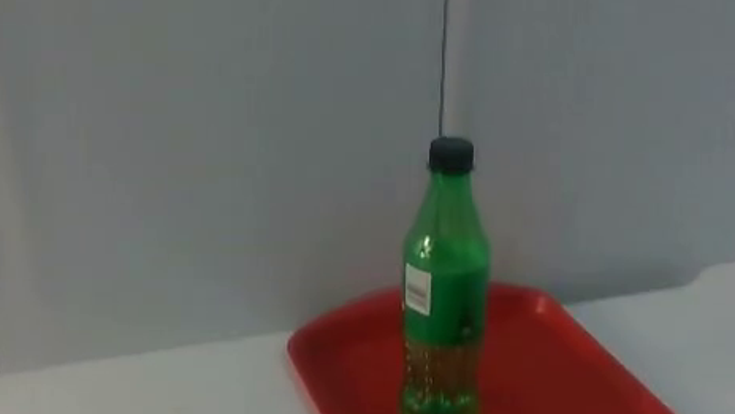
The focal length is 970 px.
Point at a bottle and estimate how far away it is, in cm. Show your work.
Pixel: (444, 287)
Edges: (402, 288), (486, 290)
Size in the image = sqrt((486 - 402)**2 + (290 - 288)**2) = 84 px
Actual size ~ 5.8 cm
Distance = focal length * actual size / size in the image = 970 * 5.8 / 84 = 67.0 cm
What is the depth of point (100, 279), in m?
0.79
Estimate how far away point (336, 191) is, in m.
0.80
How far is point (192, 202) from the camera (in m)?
0.77
